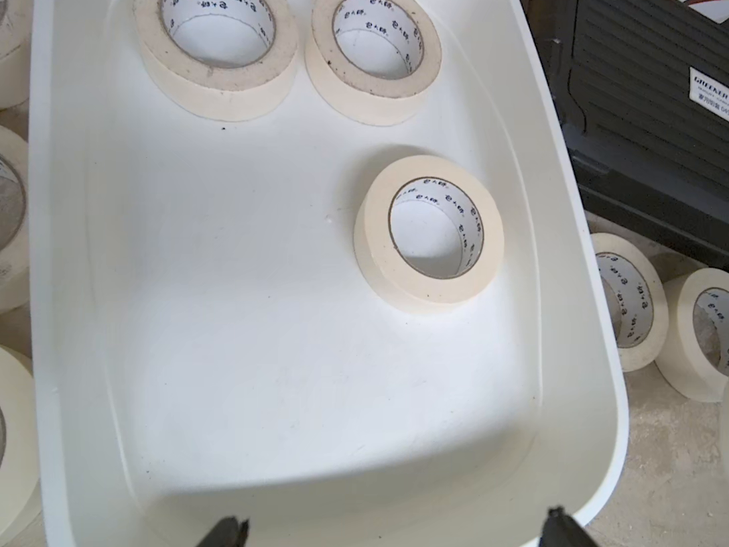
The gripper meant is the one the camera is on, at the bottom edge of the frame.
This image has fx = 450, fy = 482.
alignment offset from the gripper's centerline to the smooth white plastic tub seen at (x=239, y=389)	left by 4 in, then down by 4 in
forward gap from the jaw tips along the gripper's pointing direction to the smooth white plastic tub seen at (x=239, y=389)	7 in
